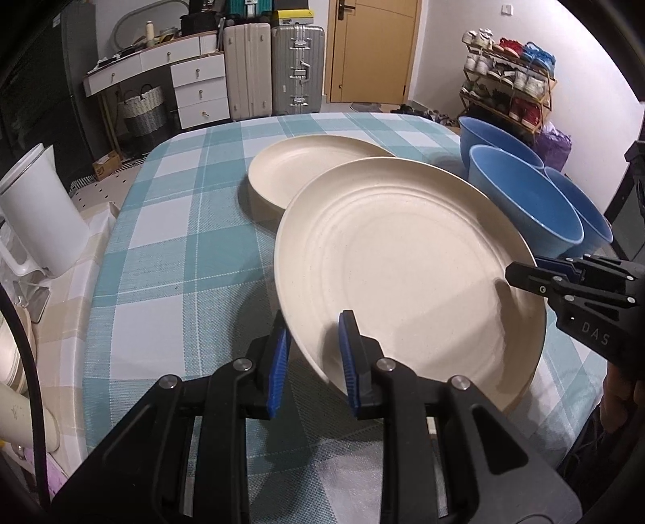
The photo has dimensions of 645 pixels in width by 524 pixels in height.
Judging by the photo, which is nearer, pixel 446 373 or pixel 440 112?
pixel 446 373

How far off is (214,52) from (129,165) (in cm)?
111.8

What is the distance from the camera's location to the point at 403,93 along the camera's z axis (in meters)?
2.497

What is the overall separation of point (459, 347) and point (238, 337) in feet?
0.569

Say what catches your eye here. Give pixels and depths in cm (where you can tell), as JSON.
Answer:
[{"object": "white kettle", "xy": [36, 214]}, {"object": "shoe rack", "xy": [508, 85]}, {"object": "large cream plate", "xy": [403, 258], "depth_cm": 17.4}]

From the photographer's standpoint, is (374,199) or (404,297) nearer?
(404,297)

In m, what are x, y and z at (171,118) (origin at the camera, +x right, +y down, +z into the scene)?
(-1.236, -1.139, 1.609)

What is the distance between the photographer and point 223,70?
1.340 metres

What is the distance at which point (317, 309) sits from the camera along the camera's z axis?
0.139m

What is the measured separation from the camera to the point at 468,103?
5.617 feet

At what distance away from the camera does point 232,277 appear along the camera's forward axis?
0.771 ft

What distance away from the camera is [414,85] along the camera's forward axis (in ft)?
8.034

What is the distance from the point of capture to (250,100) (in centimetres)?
164.1

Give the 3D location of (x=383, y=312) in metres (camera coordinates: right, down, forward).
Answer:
(0.043, 0.039, 0.151)

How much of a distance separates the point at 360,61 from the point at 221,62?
158.2 cm

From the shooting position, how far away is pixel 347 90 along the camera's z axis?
2.338 metres

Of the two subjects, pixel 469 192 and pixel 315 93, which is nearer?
pixel 469 192

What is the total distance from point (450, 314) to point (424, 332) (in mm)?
28
